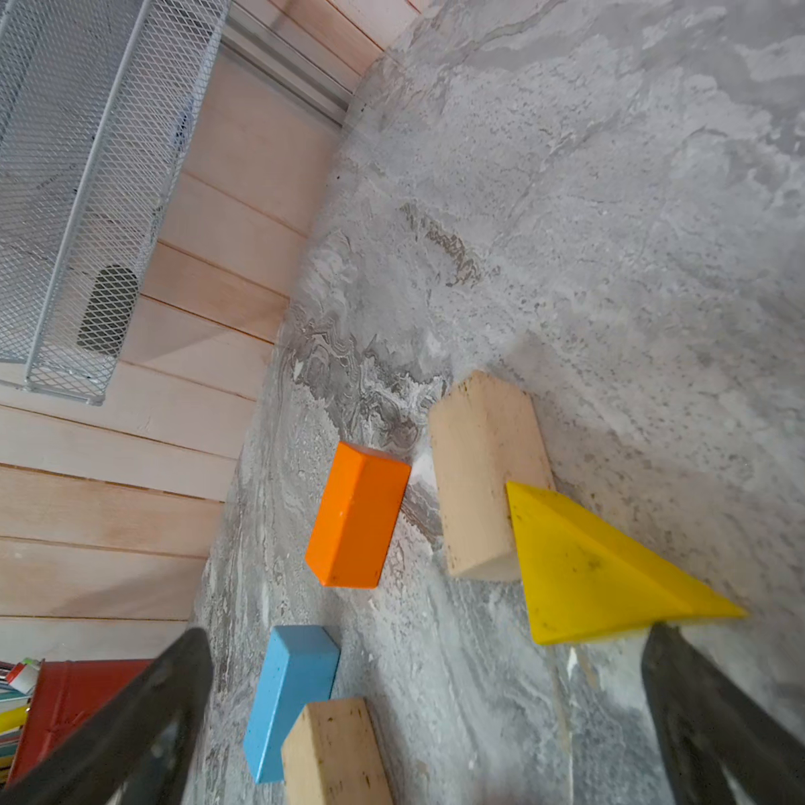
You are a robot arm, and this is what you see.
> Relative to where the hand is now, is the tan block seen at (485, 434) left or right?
Right
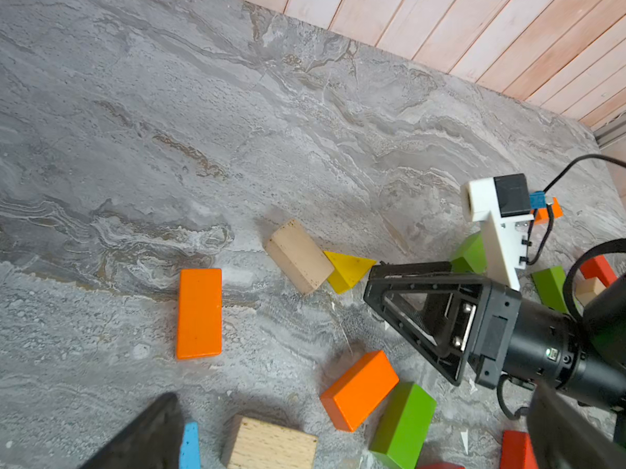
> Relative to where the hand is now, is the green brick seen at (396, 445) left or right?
Right
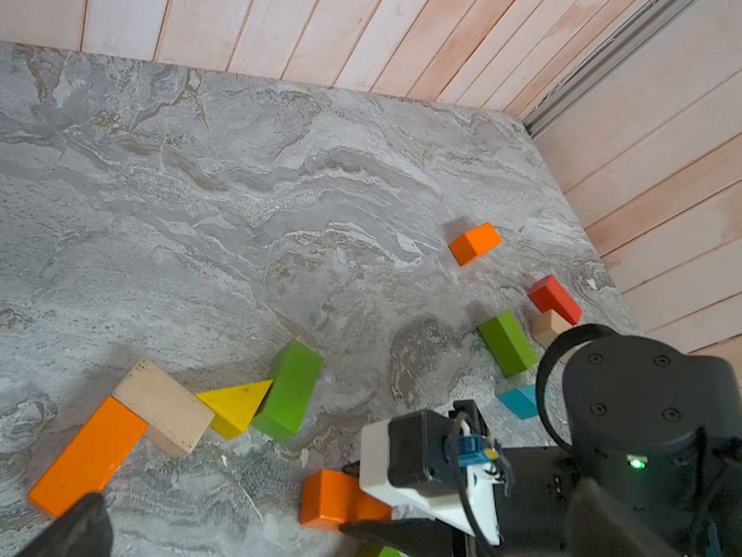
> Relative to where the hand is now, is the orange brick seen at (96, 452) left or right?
Left
